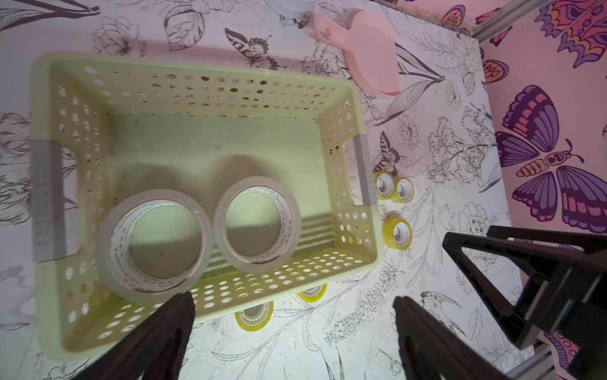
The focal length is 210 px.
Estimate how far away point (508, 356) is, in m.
0.432
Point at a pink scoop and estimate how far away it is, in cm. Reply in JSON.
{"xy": [365, 42], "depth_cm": 38.5}
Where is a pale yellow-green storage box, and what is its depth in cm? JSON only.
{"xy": [203, 124], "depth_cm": 27.1}
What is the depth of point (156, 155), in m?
0.246
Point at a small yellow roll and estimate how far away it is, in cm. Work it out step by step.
Position in the image: (384, 180)
Opposite edges: (383, 170), (387, 199)
Span in pixels = sqrt((387 - 383)**2 + (199 - 170)**2) = 29 px
Real span ~ 4.6 cm
Distance = focal length * real span / span in pixels = 210 * 4.6 / 29 = 33.3 cm
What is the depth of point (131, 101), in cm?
22.4
